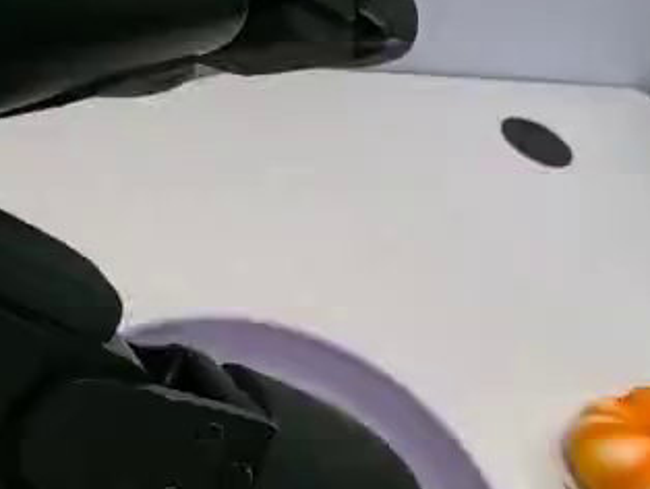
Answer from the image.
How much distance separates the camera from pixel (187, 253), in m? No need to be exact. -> Around 0.40 m.
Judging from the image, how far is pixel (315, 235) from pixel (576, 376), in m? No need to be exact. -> Around 0.15 m, point to point.
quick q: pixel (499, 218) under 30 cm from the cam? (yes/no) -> No.
